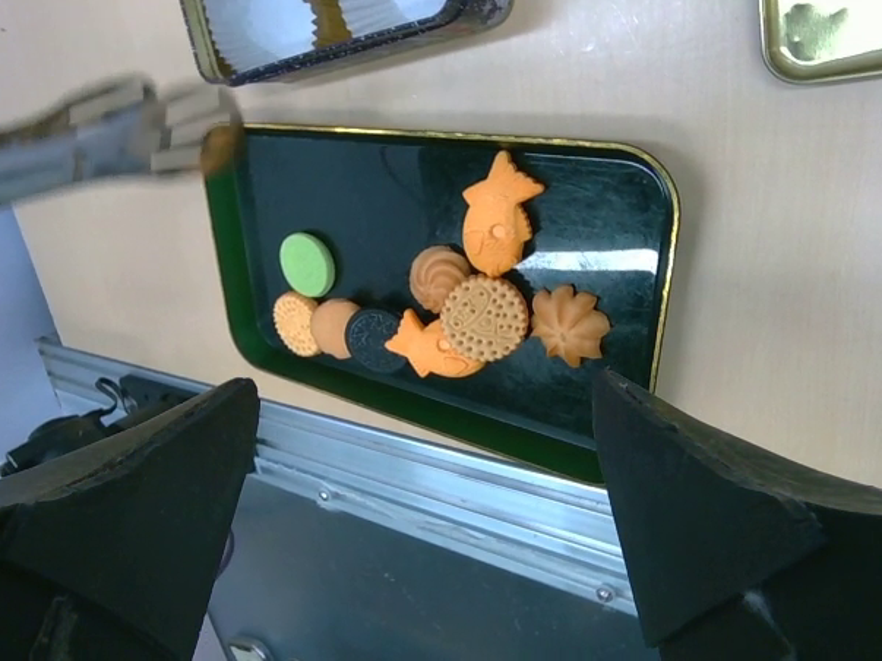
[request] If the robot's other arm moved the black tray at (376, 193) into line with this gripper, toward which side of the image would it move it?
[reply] Right.
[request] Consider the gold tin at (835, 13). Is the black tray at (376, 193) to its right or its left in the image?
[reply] Left.
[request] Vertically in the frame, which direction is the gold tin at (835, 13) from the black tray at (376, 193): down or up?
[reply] Up.
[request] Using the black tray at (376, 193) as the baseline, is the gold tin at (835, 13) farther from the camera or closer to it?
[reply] Closer.
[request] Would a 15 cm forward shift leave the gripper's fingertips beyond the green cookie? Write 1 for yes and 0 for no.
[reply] 0
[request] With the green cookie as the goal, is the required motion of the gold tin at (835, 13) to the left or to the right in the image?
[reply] Left.
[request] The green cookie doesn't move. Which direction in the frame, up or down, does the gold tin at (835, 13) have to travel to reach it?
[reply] Down.
